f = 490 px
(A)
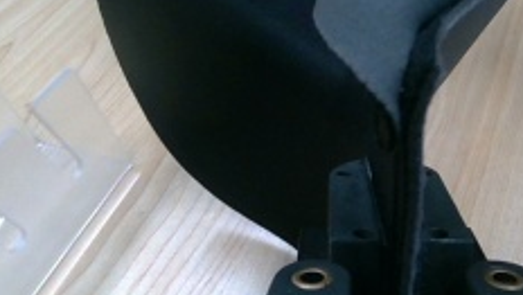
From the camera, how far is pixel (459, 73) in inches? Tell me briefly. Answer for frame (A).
Pixel (459, 73) sits 10.7 inches from the camera.
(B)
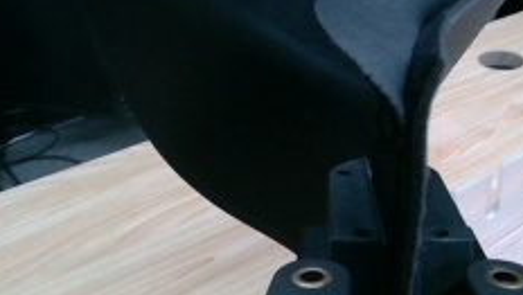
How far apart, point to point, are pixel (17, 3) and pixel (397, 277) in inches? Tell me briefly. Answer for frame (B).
Taking depth into account, pixel (17, 3) and pixel (397, 277) are 62.1 inches apart.
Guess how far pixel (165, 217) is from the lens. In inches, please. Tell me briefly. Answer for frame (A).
Seen from the camera, pixel (165, 217) lies at a depth of 9.6 inches.
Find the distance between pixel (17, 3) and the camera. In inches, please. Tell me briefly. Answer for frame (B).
The z-distance from the camera to pixel (17, 3) is 56.8 inches.
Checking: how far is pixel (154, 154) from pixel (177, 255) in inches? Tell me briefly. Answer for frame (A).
Taking depth into account, pixel (154, 154) and pixel (177, 255) are 2.6 inches apart.
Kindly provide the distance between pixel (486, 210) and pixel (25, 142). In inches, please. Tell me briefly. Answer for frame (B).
Going straight from pixel (486, 210) to pixel (25, 142) covers 72.5 inches.
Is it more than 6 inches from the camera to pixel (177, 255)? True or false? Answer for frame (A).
True.
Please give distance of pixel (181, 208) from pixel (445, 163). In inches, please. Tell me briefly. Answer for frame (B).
In the real scene, pixel (181, 208) and pixel (445, 163) are separated by 8.3 inches, point to point.
